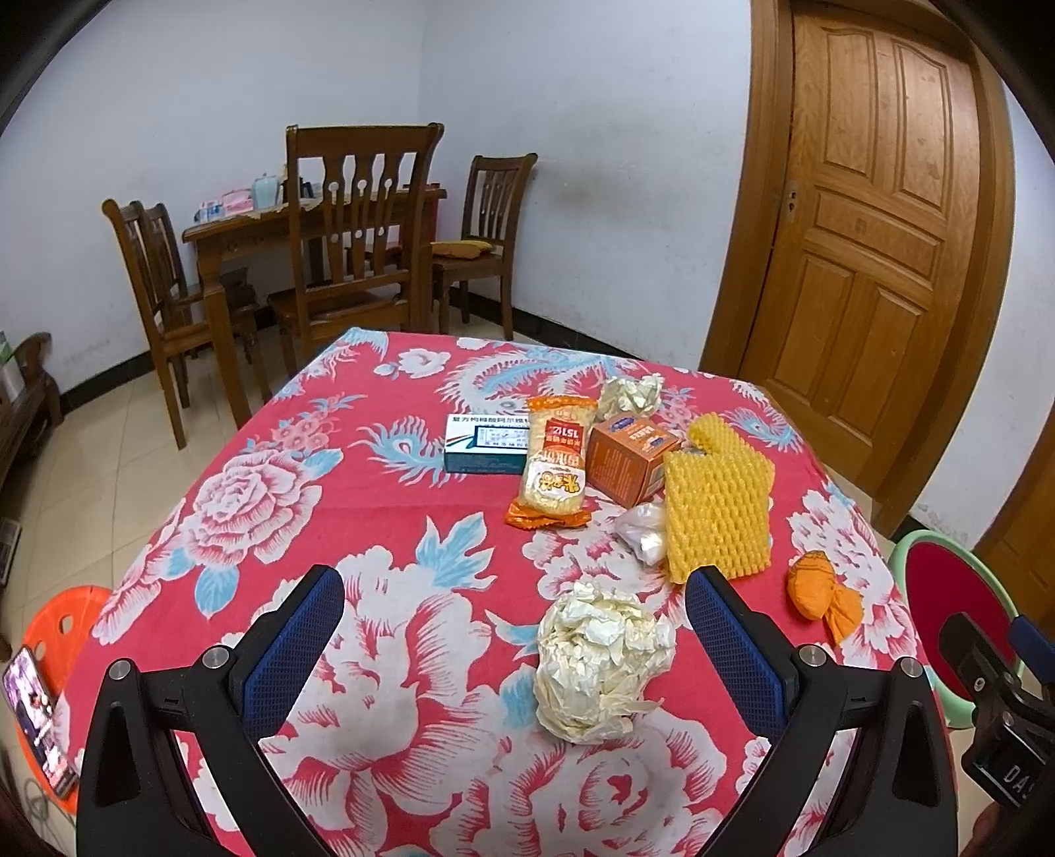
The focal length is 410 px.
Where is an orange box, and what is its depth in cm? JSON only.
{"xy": [624, 456], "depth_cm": 25.7}
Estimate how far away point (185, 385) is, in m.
1.320
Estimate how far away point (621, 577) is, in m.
0.224
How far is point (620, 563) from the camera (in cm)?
23.2
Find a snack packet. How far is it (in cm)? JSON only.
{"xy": [554, 474], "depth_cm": 25.2}
